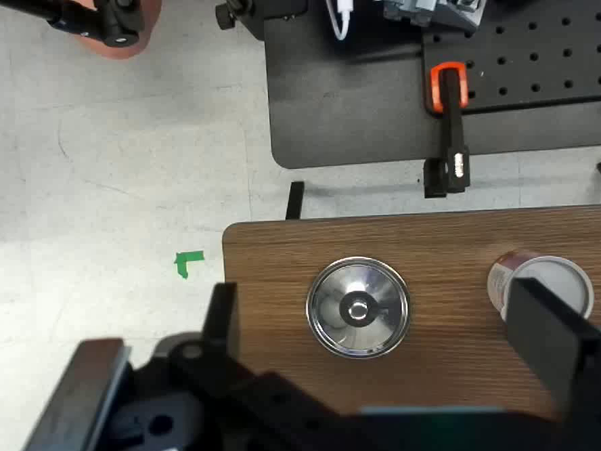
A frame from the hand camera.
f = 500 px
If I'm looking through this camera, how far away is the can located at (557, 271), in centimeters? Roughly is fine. 39 centimeters from the camera.
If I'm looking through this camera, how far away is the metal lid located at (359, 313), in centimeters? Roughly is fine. 48 centimeters from the camera.
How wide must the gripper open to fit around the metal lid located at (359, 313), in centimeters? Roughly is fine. 10 centimeters wide.
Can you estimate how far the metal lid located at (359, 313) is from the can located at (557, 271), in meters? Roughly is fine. It comes to 0.18 meters.
